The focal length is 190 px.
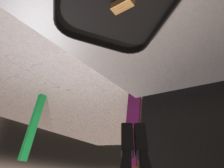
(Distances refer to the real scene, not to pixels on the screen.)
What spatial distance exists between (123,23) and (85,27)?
3.84 inches

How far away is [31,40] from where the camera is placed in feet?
5.51

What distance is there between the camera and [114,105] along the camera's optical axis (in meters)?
2.84

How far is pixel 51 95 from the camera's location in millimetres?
2811

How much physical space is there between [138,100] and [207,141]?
1352 mm

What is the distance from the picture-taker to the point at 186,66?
0.56 m

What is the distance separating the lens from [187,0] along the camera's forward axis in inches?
14.49

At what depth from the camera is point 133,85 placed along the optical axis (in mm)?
716

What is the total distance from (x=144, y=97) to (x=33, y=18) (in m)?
0.57

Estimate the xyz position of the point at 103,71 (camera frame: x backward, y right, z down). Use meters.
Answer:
(-0.652, -0.029, -0.044)

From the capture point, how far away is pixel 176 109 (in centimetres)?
74.8

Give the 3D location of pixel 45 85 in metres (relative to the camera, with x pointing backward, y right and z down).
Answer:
(-2.493, -0.851, 0.015)

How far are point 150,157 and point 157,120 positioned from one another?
0.487ft

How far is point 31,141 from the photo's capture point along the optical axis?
2.52 m

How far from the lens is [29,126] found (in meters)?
2.59

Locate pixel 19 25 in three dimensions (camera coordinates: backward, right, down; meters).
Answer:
(-1.531, -0.726, -0.458)
